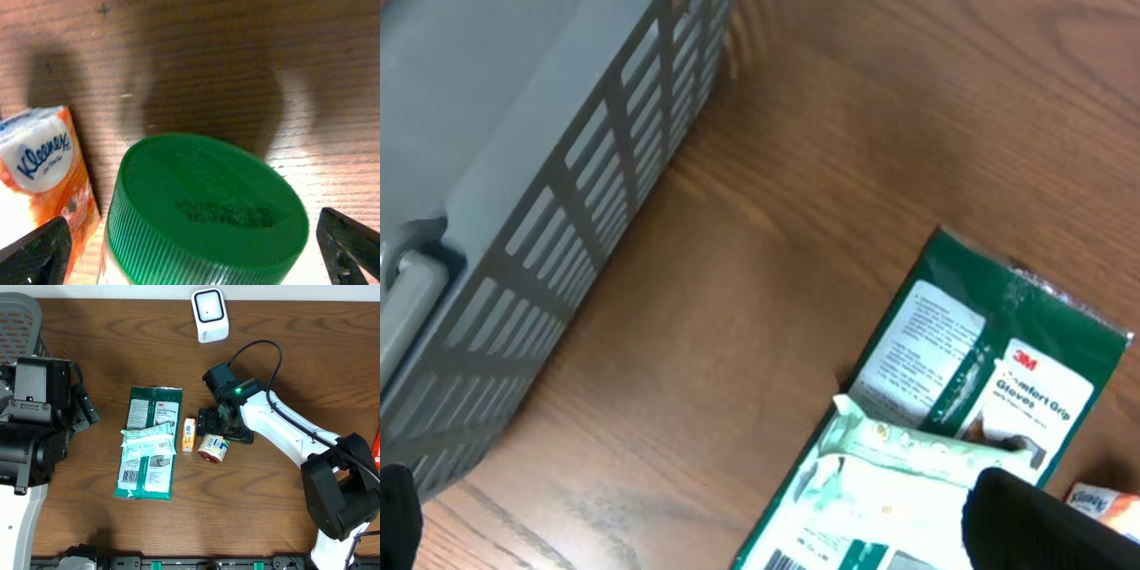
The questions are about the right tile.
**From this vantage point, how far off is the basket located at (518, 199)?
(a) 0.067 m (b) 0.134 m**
(b)

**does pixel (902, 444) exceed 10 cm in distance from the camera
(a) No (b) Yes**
(b)

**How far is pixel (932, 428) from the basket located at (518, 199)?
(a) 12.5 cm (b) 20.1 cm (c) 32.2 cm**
(c)

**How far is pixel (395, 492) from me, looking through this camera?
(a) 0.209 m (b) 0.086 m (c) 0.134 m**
(b)

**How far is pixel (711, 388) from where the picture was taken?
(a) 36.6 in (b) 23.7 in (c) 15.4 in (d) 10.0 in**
(c)

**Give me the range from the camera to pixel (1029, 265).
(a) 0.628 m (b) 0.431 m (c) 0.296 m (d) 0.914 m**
(b)

